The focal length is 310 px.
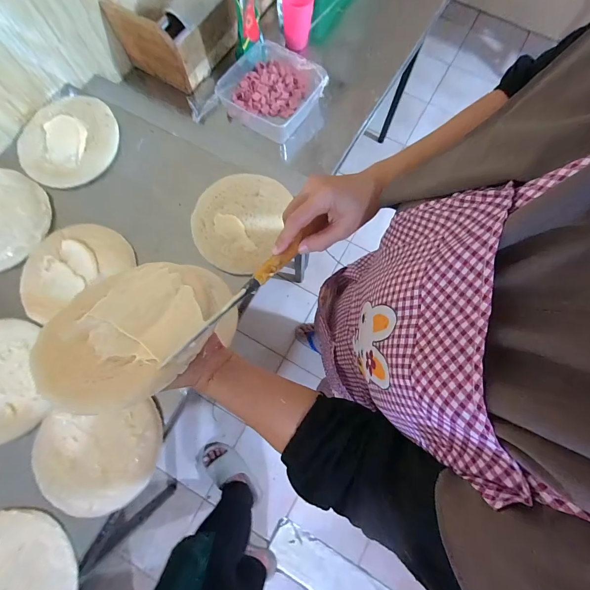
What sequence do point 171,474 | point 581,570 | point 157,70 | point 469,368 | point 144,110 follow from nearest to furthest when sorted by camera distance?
point 581,570 < point 469,368 < point 144,110 < point 157,70 < point 171,474

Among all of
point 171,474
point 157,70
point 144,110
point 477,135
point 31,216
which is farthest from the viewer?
point 171,474

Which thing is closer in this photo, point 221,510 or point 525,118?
point 525,118

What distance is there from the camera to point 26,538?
0.462 metres

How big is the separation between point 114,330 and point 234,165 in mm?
433

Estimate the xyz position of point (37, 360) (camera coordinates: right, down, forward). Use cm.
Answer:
(-27.8, 7.1, 33.6)

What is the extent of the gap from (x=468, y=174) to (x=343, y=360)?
0.281 meters

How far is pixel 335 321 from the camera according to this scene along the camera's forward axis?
0.459 metres

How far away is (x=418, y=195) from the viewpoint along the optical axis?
10.01 inches

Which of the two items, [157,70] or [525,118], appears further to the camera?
[157,70]

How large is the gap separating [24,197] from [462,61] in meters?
2.167

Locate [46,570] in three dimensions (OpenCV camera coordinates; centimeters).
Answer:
(-36.1, 40.1, 45.2)

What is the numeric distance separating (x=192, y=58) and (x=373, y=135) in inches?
40.68

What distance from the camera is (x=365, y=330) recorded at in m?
0.269

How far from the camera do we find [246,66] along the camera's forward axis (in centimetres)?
76.1

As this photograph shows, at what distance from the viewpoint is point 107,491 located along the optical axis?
470mm

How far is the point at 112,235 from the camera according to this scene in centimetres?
59.7

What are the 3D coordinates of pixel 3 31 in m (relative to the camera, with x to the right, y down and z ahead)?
(-0.537, -0.486, 0.573)

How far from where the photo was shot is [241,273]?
0.569m

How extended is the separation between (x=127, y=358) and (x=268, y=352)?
3.273ft

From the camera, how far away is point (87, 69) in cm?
73.0

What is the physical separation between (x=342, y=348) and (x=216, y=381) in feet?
0.582

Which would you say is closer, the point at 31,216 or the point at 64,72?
the point at 31,216
